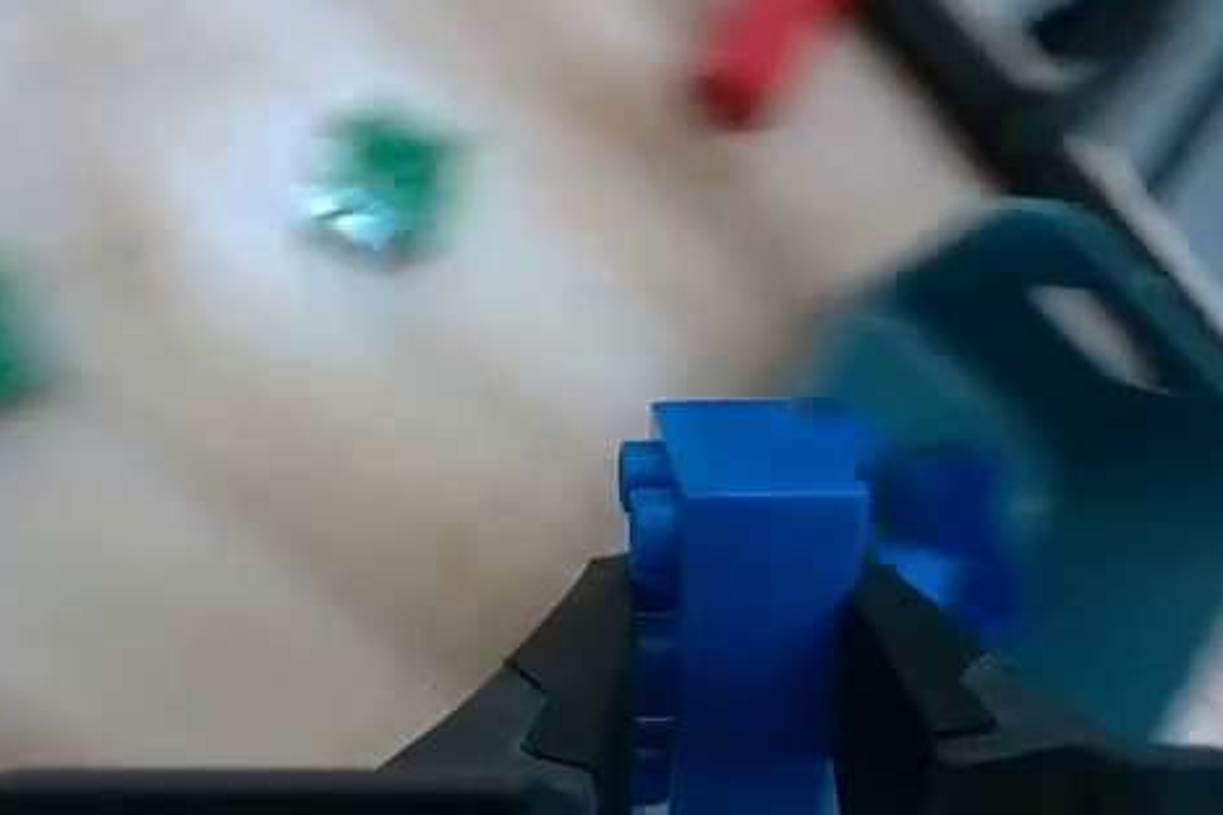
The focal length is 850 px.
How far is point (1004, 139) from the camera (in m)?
0.29
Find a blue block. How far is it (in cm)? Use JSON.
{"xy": [746, 500], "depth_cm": 8.6}
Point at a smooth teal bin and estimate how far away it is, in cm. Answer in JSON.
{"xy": [1153, 471], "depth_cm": 27.1}
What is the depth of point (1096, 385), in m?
0.27
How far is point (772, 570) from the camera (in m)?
0.09
